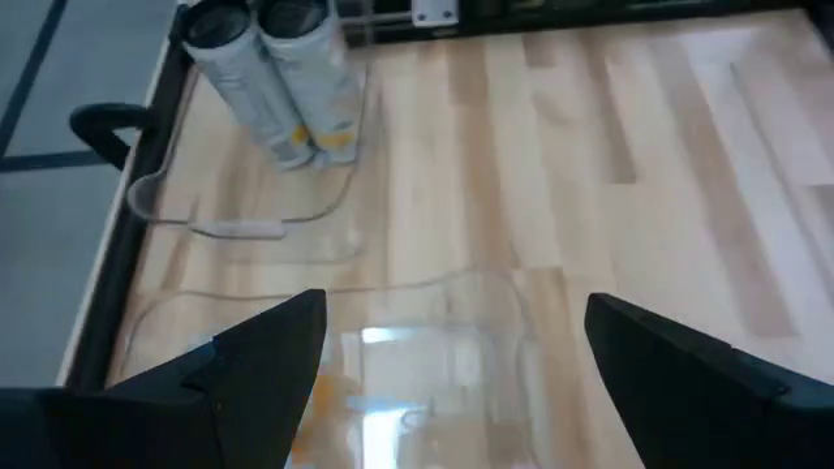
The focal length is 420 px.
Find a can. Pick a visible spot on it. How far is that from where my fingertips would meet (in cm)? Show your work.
Where the fingertips would meet: at (459, 313), depth ≈ 11.0 cm
Can: at (218, 30), depth ≈ 29.4 cm
Forward = object depth - fingertip depth = 29.4 - 11.0 = 18.4 cm
Right of the fingertips ≈ -15.3 cm
Down from the fingertips ≈ -16.6 cm
Straight-line distance = √(forward² + right² + down²) = √(18.4² + (-15.3)² + (-16.6)²) = 29.1 cm
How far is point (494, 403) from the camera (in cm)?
31.9
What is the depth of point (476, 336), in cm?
34.0
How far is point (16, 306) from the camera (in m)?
1.298
